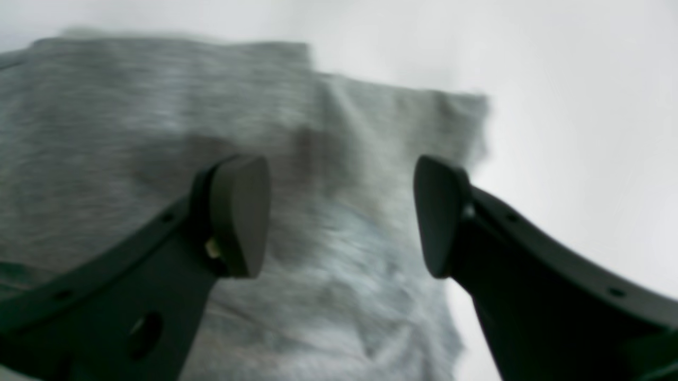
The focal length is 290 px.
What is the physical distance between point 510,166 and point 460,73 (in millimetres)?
72

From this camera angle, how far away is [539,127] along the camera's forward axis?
19.4cm

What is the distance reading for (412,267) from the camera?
0.18 meters

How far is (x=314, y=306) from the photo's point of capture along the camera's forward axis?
16.5cm

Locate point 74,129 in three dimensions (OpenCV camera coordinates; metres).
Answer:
(-0.130, -0.030, 0.141)

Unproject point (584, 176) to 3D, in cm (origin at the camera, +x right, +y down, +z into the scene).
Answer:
(17.5, -1.0, 20.6)

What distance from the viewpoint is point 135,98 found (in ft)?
0.47

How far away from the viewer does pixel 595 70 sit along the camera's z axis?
195mm

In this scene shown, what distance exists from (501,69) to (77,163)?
243 mm

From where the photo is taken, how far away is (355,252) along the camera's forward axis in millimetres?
169

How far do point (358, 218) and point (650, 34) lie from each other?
24.7 cm

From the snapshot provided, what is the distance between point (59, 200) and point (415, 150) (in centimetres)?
18.9

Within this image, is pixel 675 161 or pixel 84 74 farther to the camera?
pixel 675 161

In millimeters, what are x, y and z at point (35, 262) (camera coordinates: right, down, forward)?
(-150, 35, 140)

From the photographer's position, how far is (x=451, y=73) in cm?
17.6

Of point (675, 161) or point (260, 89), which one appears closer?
point (260, 89)

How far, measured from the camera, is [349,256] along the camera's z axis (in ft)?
0.55

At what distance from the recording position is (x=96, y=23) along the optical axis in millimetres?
137

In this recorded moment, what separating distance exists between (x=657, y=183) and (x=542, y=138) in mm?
115

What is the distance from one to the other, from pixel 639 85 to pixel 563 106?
67mm

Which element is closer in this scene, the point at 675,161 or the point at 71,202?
the point at 71,202
